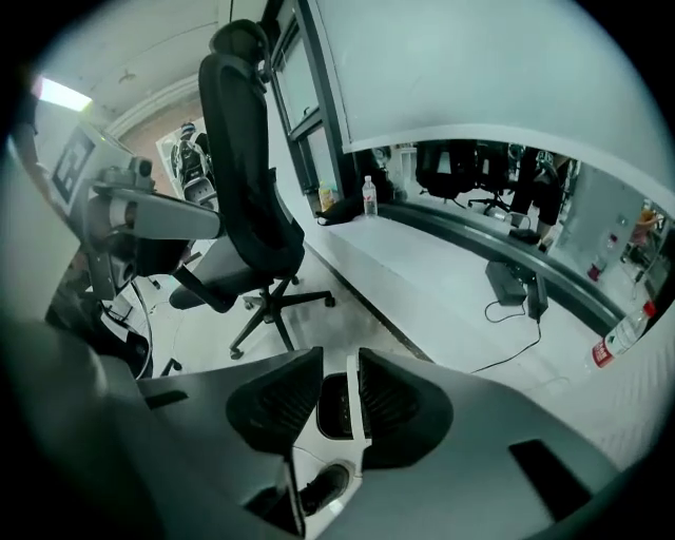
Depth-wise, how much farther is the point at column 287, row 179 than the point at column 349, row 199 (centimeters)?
68.5
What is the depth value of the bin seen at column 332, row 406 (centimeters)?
43.3
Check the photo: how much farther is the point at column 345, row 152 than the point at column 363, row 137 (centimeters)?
12.5
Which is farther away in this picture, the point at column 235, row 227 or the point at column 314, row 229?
point at column 314, row 229
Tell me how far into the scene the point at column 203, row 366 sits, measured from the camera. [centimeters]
74.6
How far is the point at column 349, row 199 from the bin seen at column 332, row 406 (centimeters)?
100.8
